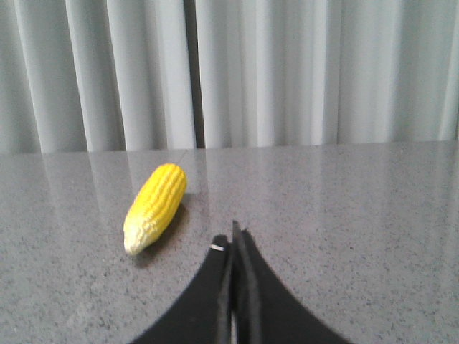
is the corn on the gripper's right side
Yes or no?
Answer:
no
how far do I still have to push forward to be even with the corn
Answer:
Estimated 219 millimeters.
